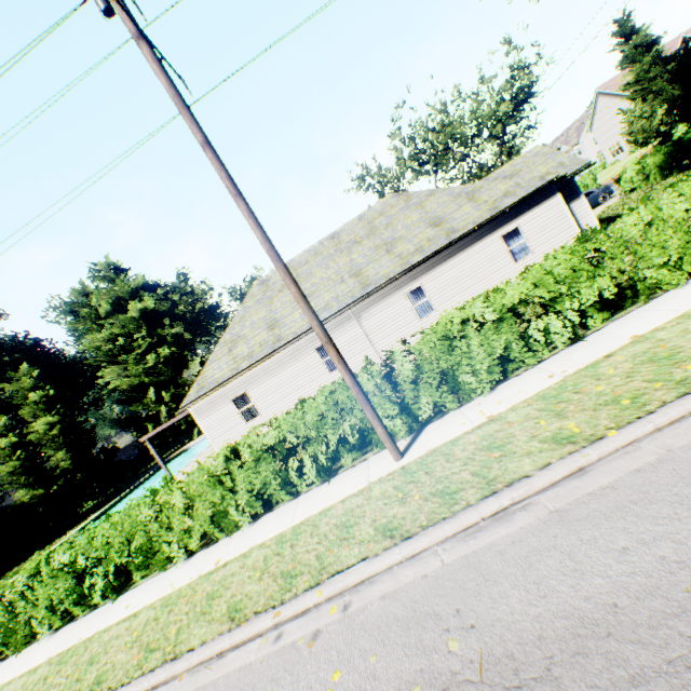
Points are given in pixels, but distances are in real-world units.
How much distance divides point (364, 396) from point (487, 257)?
12.2 m

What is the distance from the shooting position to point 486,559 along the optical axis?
12.2 feet

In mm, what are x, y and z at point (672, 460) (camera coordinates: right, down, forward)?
(3360, 1183, 3555)

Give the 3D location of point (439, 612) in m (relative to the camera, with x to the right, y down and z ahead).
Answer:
(0.94, 2.67, 3.45)

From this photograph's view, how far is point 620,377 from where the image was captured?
5.14 metres

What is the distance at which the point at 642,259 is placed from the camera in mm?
6859

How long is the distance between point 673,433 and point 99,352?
5009cm

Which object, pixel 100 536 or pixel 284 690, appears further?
pixel 100 536

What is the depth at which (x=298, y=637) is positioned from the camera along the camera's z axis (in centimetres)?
419

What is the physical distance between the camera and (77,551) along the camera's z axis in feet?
27.1

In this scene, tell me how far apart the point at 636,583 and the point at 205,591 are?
6496 mm

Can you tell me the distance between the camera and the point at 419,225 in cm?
1747

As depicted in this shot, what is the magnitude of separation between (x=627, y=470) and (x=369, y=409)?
385 cm

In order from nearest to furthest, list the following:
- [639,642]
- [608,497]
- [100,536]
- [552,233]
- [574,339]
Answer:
[639,642]
[608,497]
[574,339]
[100,536]
[552,233]

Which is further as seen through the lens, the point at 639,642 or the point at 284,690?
the point at 284,690

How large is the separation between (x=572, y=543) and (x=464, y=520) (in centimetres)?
122

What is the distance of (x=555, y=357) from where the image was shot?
6.96 metres

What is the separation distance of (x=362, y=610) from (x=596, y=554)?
256 centimetres

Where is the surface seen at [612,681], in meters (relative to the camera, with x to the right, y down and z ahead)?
(1.78, 2.24, 2.30)

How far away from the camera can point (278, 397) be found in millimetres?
17250

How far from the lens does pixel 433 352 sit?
7.21m

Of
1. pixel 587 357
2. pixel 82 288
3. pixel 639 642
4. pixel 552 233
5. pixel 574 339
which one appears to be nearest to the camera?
pixel 639 642

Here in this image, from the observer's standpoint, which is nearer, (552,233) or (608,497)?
(608,497)
